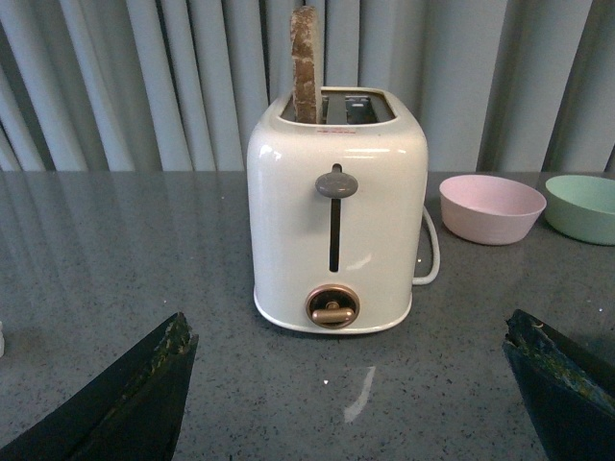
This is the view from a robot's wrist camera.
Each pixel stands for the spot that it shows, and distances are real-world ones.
Distance (the spot at pixel (89, 148), the spot at pixel (212, 209)) ... 30.7 cm.
distance from camera to the spot at pixel (187, 113) ... 59.6 cm.
sensor-to-spot at pixel (533, 239) distance ... 44.1 cm.
the spot at pixel (89, 148) distance from lens ... 65.7 cm.
the spot at pixel (212, 209)-the spot at pixel (184, 272) closer to camera ... The spot at pixel (184, 272).
farther object (the spot at pixel (336, 96) | the spot at pixel (356, 76)) ... The spot at pixel (356, 76).
